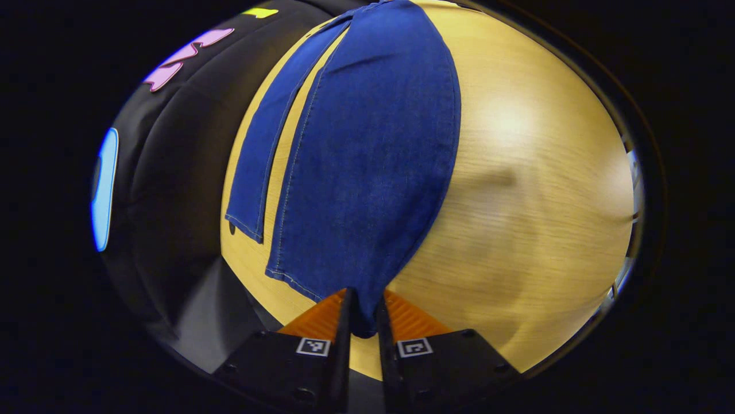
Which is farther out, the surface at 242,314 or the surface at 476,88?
the surface at 242,314

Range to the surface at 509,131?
0.092 m

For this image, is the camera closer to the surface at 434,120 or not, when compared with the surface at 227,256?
yep

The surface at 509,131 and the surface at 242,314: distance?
0.695 m

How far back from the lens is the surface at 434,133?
0.120 m

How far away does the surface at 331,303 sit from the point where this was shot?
0.114 m

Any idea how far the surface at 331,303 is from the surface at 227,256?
0.460 m

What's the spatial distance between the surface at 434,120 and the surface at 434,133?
0.013 m

